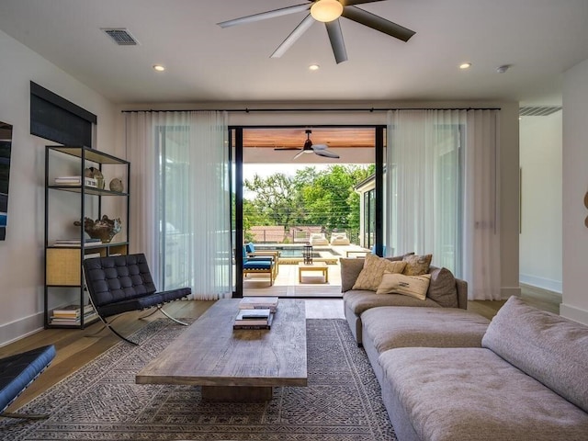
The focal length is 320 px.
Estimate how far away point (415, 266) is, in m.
3.195
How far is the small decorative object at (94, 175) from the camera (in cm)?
381.2
